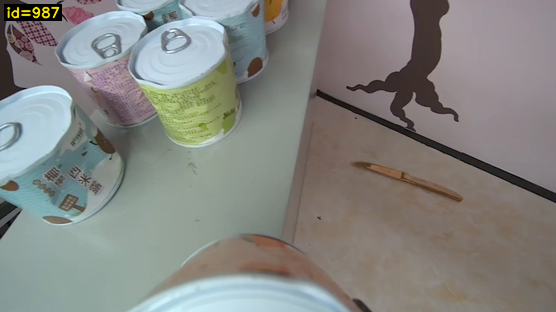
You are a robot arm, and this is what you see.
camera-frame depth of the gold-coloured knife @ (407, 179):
54.4 centimeters.
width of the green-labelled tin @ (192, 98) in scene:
6.6 centimeters.
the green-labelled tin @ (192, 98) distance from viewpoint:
17.4 centimeters.
